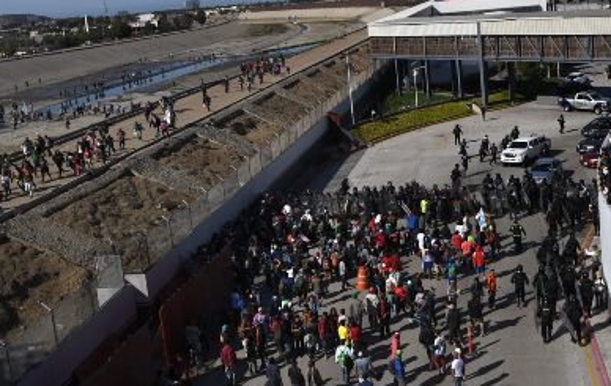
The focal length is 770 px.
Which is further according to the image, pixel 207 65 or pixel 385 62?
pixel 207 65

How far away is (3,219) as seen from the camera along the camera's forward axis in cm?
2377

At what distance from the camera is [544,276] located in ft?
57.6

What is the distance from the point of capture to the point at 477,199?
2585cm

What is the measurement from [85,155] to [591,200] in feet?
62.2

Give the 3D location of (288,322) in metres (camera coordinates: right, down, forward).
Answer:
(-0.33, 2.83, 17.52)

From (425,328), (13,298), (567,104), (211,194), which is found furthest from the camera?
(567,104)

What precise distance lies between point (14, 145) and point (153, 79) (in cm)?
3007

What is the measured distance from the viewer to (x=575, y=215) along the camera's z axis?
22.6 metres

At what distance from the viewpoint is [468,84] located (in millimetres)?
52527

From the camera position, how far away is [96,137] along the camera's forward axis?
32.6m

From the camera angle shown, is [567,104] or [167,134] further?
[567,104]

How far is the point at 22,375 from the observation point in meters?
15.2

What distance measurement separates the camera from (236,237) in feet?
77.9

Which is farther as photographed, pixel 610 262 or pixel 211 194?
pixel 211 194

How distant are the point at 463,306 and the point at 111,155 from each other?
17.8 meters

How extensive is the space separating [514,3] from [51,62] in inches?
1810

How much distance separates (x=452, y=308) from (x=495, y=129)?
22898 mm

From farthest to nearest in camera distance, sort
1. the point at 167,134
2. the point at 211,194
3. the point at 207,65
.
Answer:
the point at 207,65 > the point at 167,134 > the point at 211,194

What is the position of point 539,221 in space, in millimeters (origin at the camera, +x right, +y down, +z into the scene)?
(7419, 923, 24020)

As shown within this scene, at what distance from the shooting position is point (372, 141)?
130 feet

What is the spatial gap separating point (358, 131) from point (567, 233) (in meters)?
20.3

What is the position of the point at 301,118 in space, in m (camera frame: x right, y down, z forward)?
(-0.16, -3.51, 36.70)
